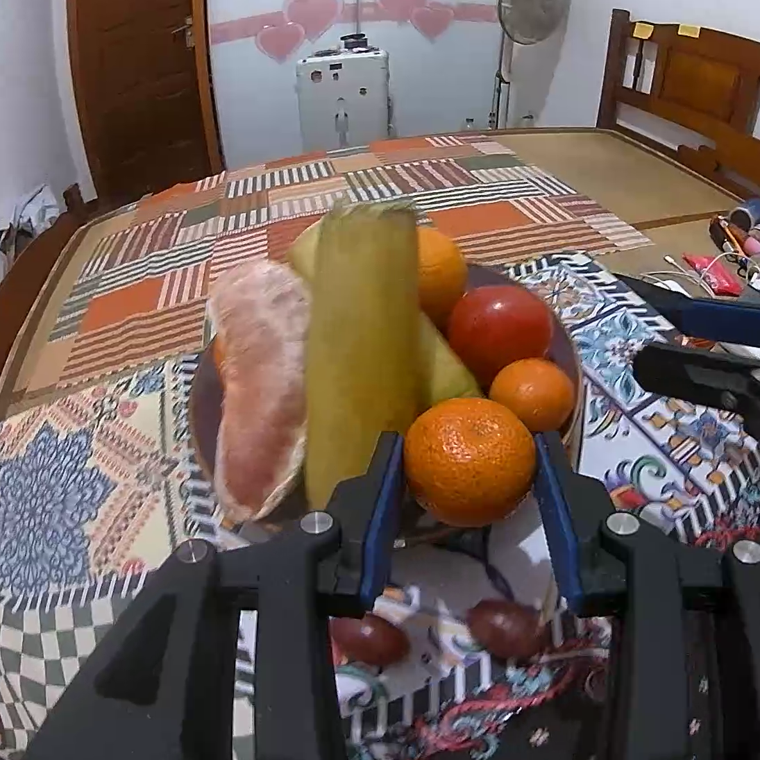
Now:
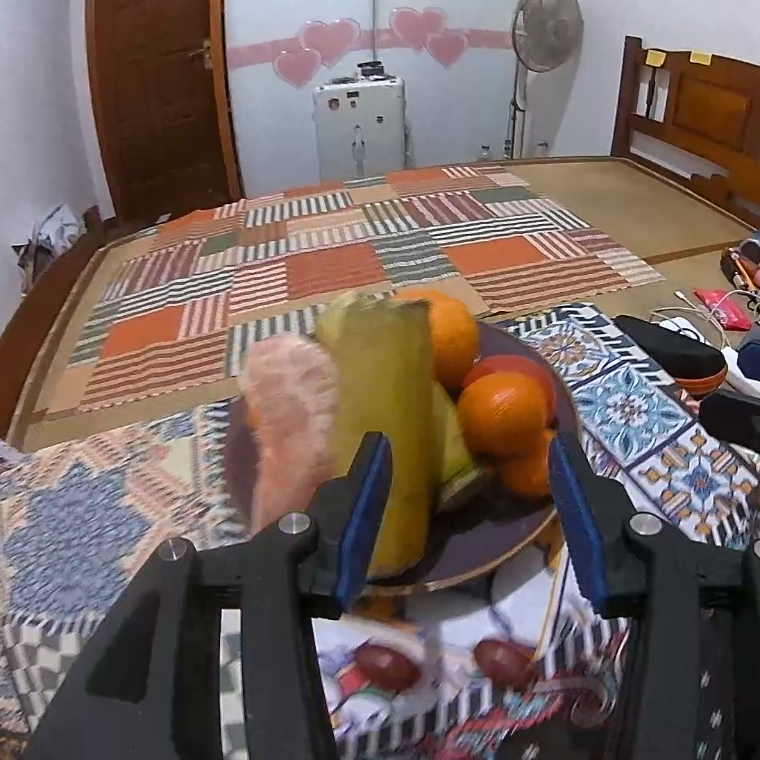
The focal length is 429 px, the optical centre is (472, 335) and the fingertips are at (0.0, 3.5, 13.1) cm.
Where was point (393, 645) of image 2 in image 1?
[378, 612]
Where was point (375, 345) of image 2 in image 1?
[354, 254]
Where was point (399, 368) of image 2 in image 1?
[381, 278]
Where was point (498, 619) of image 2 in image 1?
[497, 575]
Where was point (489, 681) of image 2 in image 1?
[488, 653]
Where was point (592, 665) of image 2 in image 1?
[604, 632]
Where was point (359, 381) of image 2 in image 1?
[337, 296]
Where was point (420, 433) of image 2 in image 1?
[403, 352]
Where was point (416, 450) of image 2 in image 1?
[398, 368]
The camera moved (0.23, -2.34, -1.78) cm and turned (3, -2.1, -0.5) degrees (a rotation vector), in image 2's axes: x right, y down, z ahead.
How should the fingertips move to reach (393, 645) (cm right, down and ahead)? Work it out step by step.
Same point in image 1: (378, 612)
Lens distortion: too large to triangulate
Depth by eye ≈ 14.5 cm
Right of the camera ≈ -3.4 cm
Down from the camera ≈ 13.3 cm
Offset = (right, down, depth) − fingertips = (-3.4, 13.3, 14.5) − (0.0, 3.5, 13.1) = (-3.4, 9.8, 1.4) cm
Between the fingers? no
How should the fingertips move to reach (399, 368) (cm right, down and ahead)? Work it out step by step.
Same point in image 1: (381, 278)
Lens distortion: small
With the camera's turn undone = (381, 278) rotated by (-3, 2.1, 0.5) degrees = (398, 300)
Disparity in y = 300 − 368 = -68 px
Pixels from centre = 300 − 335 = -35 px
Depth = (focal length × move down − pixels from centre × move ahead) / disparity = (429 × (-2.34) − (-35) × (-1.78)) / (-68) = (-1003.86 − 62.3) / (-68) = -1066.16 / (-68) = 15.7 cm
Right of the camera = (x − centre x) × depth / focal length = (399 − 472) × 15.7 / 429 = -2.7 cm
Down from the camera = (y − centre y) × depth / focal length = (368 − 335) × 15.7 / 429 = 1.2 cm
Offset = (right, down, depth) − fingertips = (-2.7, 1.2, 15.7) − (0.0, 3.5, 13.1) = (-2.7, -2.3, 2.6) cm
Between the fingers? no
